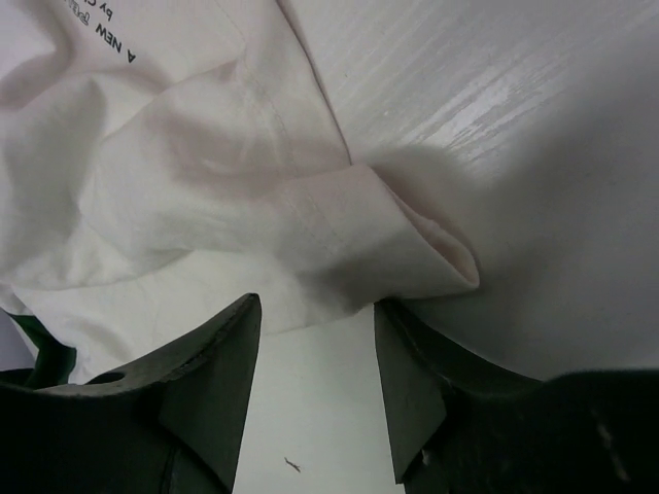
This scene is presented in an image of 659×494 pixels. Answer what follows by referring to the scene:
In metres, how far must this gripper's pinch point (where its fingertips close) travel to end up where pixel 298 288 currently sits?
0.013

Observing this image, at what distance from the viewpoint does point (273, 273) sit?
0.170 metres

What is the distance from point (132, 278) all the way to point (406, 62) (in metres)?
0.219

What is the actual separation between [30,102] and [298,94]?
0.144 metres

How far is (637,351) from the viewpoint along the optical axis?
10.2 cm

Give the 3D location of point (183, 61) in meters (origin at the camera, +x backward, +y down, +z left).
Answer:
(-0.167, -0.078, 0.061)

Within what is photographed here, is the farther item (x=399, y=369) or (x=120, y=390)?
(x=399, y=369)

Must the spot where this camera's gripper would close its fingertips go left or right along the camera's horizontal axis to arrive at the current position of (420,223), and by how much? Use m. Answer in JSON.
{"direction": "right", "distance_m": 0.031}

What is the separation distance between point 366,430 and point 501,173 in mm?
129

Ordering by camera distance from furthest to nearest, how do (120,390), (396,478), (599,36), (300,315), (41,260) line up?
(41,260)
(300,315)
(396,478)
(599,36)
(120,390)

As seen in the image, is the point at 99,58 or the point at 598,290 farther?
the point at 99,58

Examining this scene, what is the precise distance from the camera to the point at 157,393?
0.063 metres

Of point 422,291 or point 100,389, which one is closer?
point 100,389

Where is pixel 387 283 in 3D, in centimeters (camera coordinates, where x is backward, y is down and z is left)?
(-12.6, 1.0, -1.7)

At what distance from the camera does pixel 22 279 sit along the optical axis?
9.99 inches

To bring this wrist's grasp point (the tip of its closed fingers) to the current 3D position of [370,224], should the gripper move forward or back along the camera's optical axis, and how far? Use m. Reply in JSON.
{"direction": "back", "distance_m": 0.039}

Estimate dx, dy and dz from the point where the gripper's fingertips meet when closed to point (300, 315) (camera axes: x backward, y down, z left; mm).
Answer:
(-24, 9, 8)

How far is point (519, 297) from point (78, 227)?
0.240 metres

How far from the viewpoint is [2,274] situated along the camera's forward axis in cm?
24.4

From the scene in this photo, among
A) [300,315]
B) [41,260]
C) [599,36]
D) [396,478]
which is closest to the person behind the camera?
[599,36]

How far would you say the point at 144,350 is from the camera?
0.302 meters

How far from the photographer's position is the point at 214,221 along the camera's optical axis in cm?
13.8

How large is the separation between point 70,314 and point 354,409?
0.956ft

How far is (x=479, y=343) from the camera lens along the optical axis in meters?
0.130

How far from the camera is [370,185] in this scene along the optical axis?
11.1 cm

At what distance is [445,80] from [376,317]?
3.22 inches

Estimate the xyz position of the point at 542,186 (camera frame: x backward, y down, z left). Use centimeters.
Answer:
(-10.2, -1.6, -5.3)
